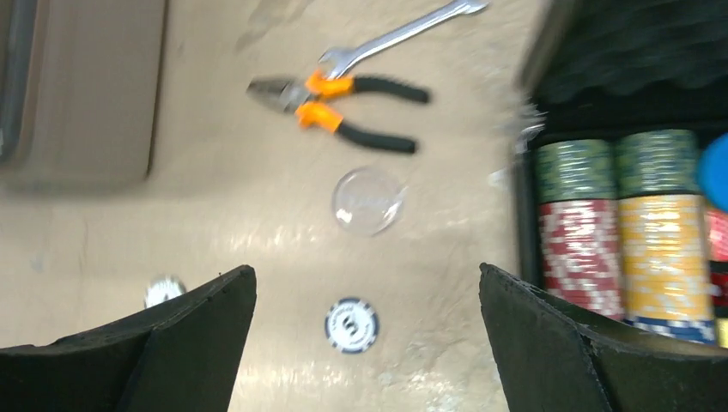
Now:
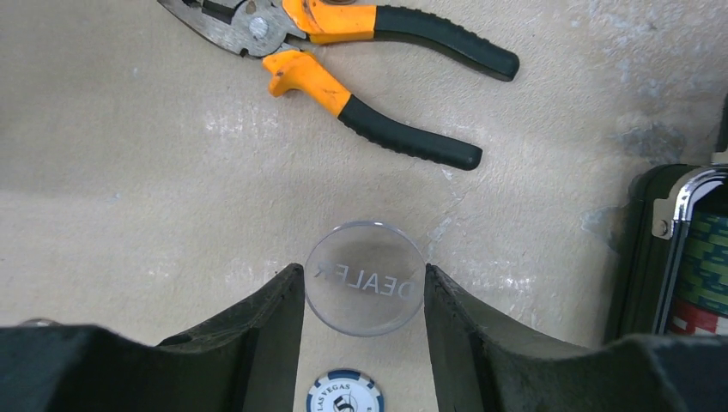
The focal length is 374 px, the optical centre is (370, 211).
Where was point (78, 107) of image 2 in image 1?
[203, 149]
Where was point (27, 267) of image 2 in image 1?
[164, 243]
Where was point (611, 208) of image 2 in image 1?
[506, 168]
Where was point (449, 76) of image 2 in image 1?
[395, 107]
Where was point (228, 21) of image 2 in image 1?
[279, 94]
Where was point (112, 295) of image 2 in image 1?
[209, 257]
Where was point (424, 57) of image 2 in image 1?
[381, 100]
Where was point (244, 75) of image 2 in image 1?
[287, 123]
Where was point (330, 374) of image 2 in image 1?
[340, 302]
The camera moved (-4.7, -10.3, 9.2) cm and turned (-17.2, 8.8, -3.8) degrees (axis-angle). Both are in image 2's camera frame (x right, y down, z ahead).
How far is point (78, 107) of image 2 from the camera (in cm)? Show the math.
Match in image 1: (203, 149)
Lens distortion: small
Corrected for the turn = (203, 149) rotated by (17.2, -8.8, 3.8) degrees = (113, -5)
Disparity in y = -5 - 107 = -112 px
Pixels from centre = -5 - 211 = -216 px
Depth = (focal length · move down - pixels from centre · move ahead) / disparity = (374 · (-10.3) - (-216) · 9.2) / (-112) = (-3852.2 - (-1987.2)) / (-112) = -1865 / (-112) = 16.7 cm
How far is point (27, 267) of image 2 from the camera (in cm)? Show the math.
Match in image 1: (164, 243)
Lens distortion: small
Corrected for the turn = (164, 243) rotated by (17.2, -8.8, 3.8) degrees = (76, 109)
Disparity in y = 109 - 267 = -158 px
Pixels from centre = 109 - 211 = -102 px
Depth = (focal length · move down - pixels from centre · move ahead) / disparity = (374 · (-10.3) - (-102) · 9.2) / (-158) = (-3852.2 - (-938.4)) / (-158) = -2913.8 / (-158) = 18.4 cm
